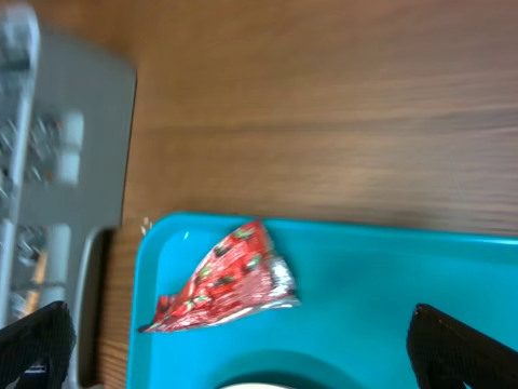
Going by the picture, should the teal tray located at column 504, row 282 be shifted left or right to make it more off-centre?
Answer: right
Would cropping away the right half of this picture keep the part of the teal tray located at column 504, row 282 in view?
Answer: no
